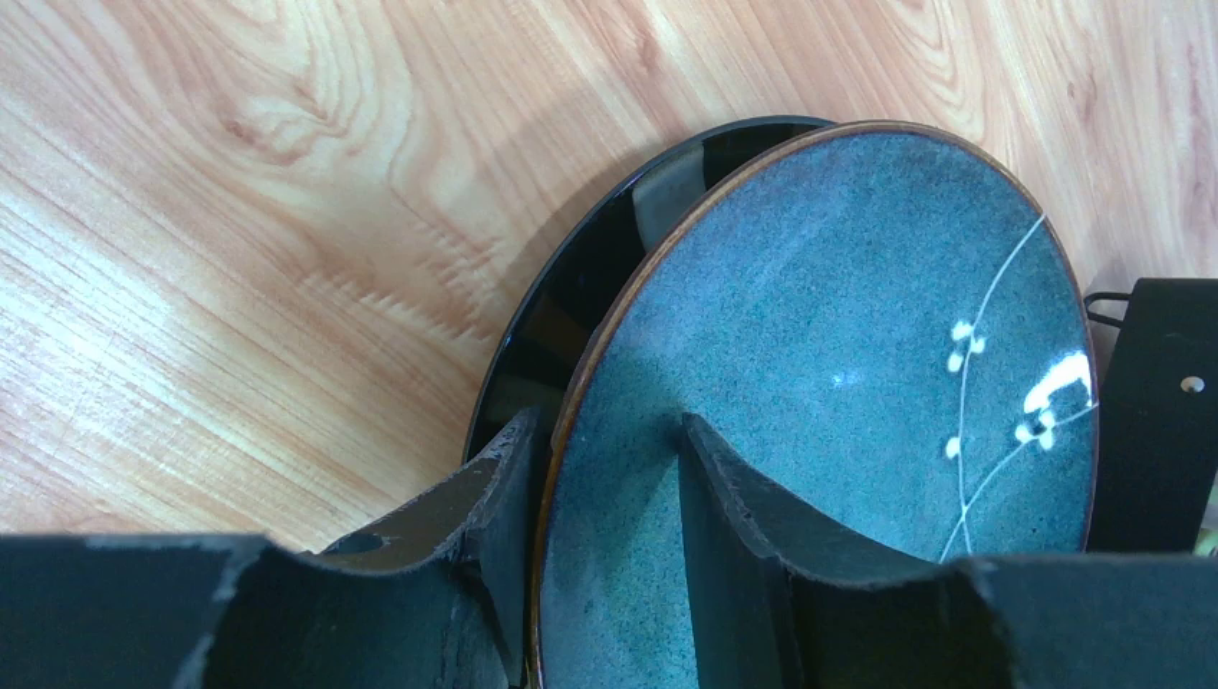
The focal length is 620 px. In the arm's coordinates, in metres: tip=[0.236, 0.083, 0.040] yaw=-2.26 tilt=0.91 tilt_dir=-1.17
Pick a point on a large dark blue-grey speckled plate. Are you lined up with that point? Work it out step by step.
Large dark blue-grey speckled plate: pixel (848, 315)
Spot straight below the gripper: (614, 423)
Error right in the picture ≈ 0.069 m
Error up in the picture ≈ 0.025 m
Picture right, in the arm's axes = (cos(yaw), sin(yaw)) = (cos(-2.26), sin(-2.26)) = (-0.636, -0.772)
Picture up, in the arm's axes = (-sin(yaw), cos(yaw)) = (0.772, -0.636)
Move = error right * picture right + error up * picture up = 0.069 * (-0.636, -0.772) + 0.025 * (0.772, -0.636) = (-0.025, -0.069) m
New position = tip + move = (0.236, 0.083) + (-0.025, -0.069) = (0.211, 0.014) m
Length of the move = sqrt((-0.025)^2 + (-0.069)^2) = 0.073 m
Lined up (within 0.02 m)? 0.073 >= 0.02, so no
